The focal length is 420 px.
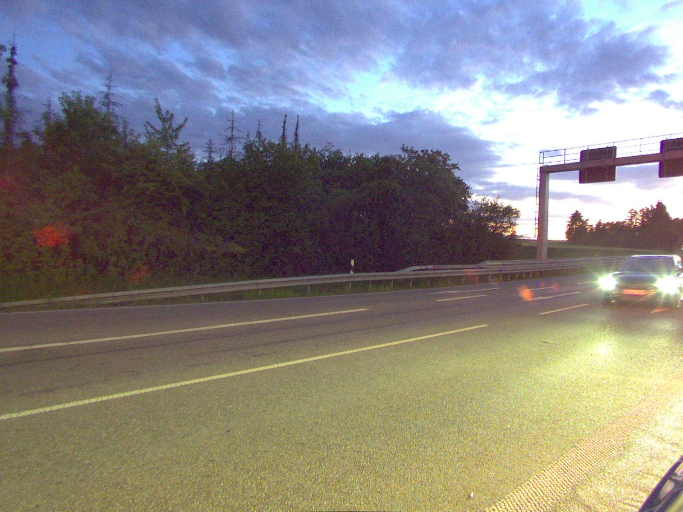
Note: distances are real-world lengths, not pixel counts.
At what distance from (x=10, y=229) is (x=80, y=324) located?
26.7 ft

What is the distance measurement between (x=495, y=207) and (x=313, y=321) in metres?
23.6

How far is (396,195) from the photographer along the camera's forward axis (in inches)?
930

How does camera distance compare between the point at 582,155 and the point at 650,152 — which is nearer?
the point at 650,152

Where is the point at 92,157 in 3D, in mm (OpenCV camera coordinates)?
(-11085, -4234, 19131)

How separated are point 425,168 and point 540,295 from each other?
11583 mm

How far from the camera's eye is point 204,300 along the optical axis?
13688 millimetres

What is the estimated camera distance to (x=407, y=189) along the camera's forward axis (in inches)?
954

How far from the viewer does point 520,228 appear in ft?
106

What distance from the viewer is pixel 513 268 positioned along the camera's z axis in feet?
83.5

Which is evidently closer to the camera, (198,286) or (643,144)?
(198,286)

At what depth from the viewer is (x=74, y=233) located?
1572cm

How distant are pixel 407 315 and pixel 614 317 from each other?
4663mm

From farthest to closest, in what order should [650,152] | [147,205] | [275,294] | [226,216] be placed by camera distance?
[650,152], [226,216], [147,205], [275,294]

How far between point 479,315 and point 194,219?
1337cm

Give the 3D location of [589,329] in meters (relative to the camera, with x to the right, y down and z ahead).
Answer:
(4.84, 1.38, 8.17)

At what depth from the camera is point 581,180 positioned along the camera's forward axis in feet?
95.8

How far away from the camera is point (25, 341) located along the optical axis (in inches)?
287

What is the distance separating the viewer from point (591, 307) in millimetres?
11254

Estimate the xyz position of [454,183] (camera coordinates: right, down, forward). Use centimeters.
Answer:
(812, -503, 3017)

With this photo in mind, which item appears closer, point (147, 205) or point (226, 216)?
point (147, 205)

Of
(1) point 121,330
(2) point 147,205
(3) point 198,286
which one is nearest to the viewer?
(1) point 121,330

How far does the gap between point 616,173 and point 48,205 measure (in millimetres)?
31345
